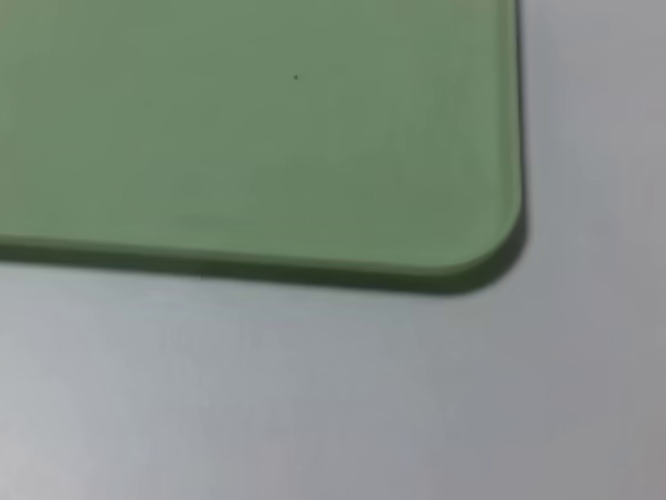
Farther one, point [599, 194] or point [322, 458]?
I'd go with point [599, 194].

What's the z-distance of point [289, 163] from the camera?
41.5 cm from the camera.

Estimate depth: point [429, 411].
37.3 cm from the camera.

Let me know the depth of point [53, 451].
35.9 cm.

